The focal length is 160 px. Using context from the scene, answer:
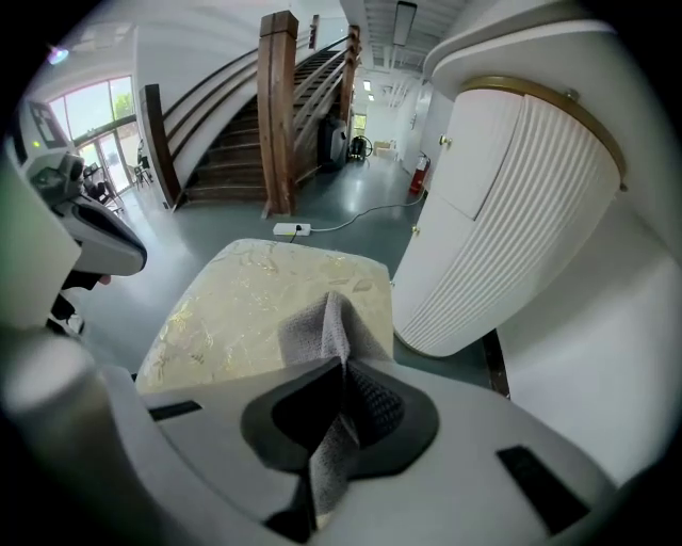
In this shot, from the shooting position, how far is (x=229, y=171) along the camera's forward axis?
124.2 centimetres

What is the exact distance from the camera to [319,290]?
16.5cm

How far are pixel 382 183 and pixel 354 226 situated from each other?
4.059 ft

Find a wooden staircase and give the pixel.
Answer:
(280,108)

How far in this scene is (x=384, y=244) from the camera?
3.192 ft

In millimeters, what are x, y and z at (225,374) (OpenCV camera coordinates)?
(-94, 80, 99)

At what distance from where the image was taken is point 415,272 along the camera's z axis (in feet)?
1.369

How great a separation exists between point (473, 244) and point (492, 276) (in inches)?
2.89

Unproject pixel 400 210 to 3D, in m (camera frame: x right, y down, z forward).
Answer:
(0.522, -0.587, 1.357)

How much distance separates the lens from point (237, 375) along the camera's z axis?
0.100m

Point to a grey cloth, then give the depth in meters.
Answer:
[317, 323], 0.130 meters

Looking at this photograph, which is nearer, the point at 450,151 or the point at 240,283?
the point at 240,283

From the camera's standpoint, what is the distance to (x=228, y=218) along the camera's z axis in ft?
3.463

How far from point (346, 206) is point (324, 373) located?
137.8 centimetres

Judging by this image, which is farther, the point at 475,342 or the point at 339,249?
the point at 339,249

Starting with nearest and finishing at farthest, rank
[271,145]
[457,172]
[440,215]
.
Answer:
[457,172] < [440,215] < [271,145]

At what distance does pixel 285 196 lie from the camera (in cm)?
101.6

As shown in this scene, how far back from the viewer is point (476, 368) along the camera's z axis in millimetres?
482

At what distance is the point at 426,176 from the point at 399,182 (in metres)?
0.468

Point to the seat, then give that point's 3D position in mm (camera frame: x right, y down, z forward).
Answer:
(240,304), at (-103, 29, 144)
